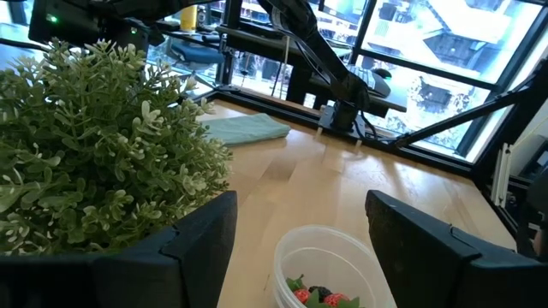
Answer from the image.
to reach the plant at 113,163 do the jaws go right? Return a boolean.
false
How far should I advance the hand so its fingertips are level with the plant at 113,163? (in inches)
2.5 inches
